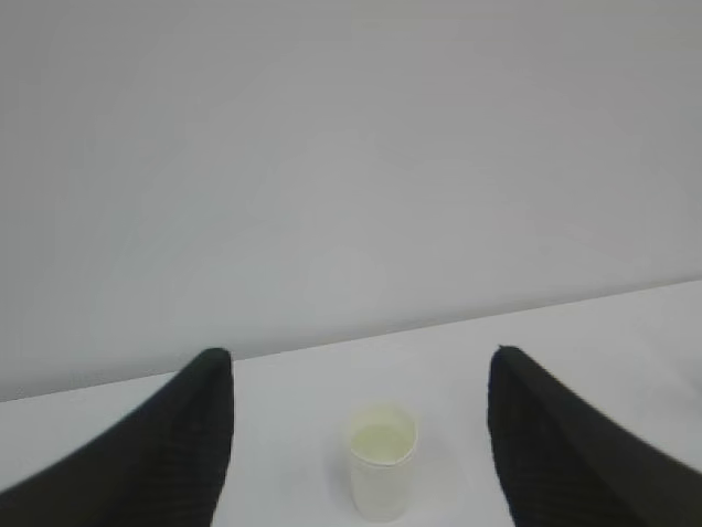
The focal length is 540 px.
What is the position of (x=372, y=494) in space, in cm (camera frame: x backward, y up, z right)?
(-48.4, -20.1, 1.9)

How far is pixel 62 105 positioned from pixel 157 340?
311 millimetres

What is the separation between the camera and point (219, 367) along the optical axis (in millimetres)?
107

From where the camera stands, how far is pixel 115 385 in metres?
0.683

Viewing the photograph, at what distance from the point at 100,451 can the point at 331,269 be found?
62.9 centimetres

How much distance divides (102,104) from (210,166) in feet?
0.392

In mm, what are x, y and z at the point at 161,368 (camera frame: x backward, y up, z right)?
(-732, -139, -252)

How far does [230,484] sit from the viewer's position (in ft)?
1.790

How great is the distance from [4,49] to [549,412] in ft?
1.914

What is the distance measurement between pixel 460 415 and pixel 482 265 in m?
0.229

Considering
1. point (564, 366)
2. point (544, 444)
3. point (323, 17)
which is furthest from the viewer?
point (564, 366)

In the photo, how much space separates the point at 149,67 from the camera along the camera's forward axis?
0.532 m

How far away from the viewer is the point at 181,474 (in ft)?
0.290

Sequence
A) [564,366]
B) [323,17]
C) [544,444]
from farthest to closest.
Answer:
[564,366] → [323,17] → [544,444]

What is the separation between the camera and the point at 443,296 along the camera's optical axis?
0.773 metres

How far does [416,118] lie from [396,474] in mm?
377

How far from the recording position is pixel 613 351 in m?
0.702

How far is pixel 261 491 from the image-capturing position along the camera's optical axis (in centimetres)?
53.8

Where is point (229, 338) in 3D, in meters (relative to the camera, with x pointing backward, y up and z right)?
(-0.732, -0.100, -0.163)

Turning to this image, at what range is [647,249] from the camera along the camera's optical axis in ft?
2.638

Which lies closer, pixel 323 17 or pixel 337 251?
pixel 323 17

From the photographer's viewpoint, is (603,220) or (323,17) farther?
(603,220)

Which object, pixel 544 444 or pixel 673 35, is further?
pixel 673 35
